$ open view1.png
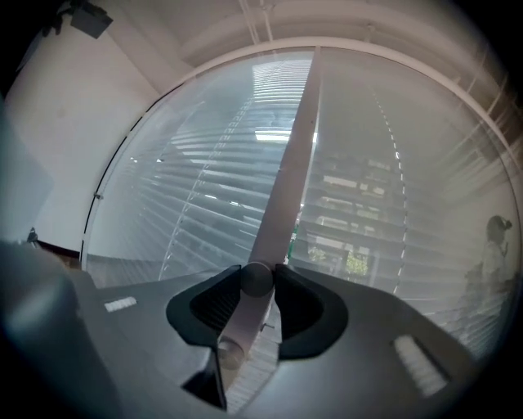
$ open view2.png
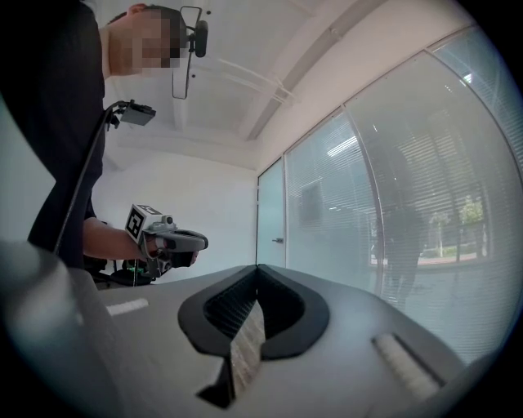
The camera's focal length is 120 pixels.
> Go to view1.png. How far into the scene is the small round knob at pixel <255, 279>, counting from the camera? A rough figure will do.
~99 mm
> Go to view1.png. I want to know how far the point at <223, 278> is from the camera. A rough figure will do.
~79 mm
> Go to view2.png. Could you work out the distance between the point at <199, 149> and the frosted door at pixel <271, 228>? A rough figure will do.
~2061 mm
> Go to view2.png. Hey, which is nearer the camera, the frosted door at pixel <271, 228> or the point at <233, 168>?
the frosted door at pixel <271, 228>
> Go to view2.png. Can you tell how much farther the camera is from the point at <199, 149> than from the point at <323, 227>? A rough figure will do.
~1200 mm
